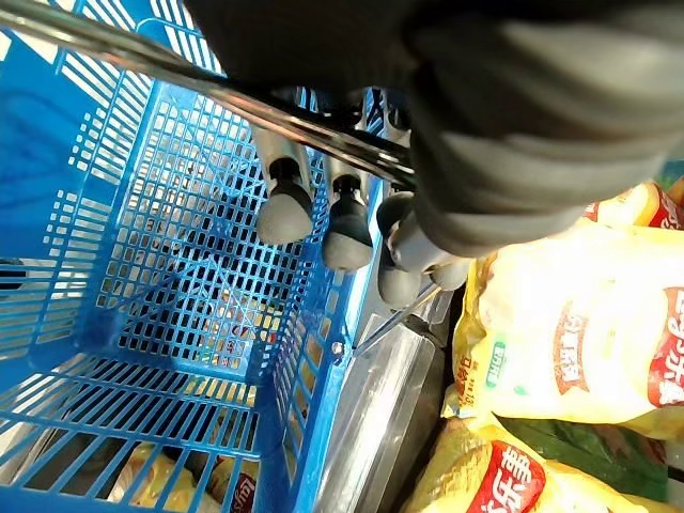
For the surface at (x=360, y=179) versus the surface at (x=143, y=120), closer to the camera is the surface at (x=360, y=179).
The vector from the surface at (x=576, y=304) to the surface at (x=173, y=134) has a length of 20.9 in.
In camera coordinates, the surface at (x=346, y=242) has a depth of 4.6 in.
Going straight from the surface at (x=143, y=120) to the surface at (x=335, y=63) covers 16.9 in.
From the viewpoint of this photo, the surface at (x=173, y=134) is 16.0 in away.
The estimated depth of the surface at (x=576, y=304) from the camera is 16.1 in.
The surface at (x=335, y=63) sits 2.6 in from the camera.
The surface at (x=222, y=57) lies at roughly 2.9 in from the camera.
